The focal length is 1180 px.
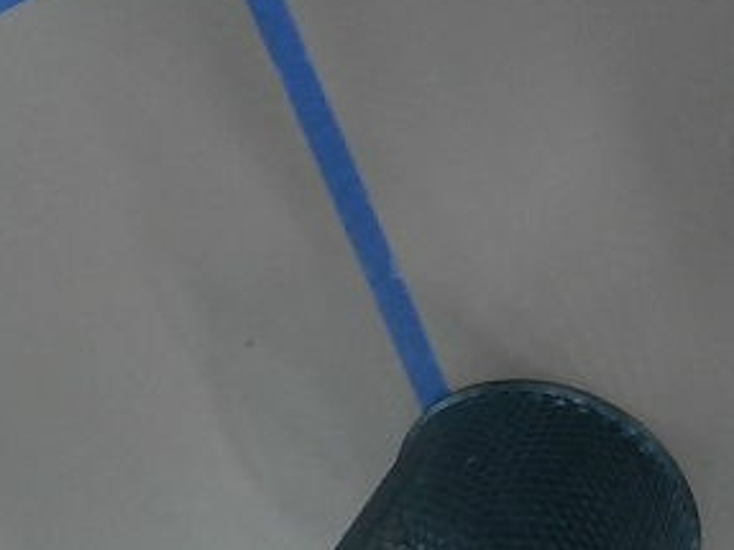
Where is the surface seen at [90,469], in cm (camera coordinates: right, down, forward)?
(-8.8, 6.2, 37.2)

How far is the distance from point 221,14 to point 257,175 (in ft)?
0.14

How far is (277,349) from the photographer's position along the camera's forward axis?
325 mm

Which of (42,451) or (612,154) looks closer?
(612,154)

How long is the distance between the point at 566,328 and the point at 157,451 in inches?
5.45

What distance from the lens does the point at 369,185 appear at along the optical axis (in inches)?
11.57

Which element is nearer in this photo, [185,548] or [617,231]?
[617,231]

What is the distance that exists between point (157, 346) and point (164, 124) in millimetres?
69

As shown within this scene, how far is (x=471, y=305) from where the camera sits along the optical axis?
297mm

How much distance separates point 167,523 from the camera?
368 millimetres

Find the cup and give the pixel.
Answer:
(551, 495)

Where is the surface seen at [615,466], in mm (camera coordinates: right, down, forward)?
(58, 45, 277)

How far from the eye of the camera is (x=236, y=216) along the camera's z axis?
31.3 cm

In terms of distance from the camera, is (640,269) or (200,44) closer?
(640,269)

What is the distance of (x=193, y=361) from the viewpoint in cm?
33.8

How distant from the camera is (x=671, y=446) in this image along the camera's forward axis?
291 millimetres

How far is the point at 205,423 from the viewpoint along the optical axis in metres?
0.35

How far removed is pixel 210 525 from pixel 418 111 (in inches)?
6.05
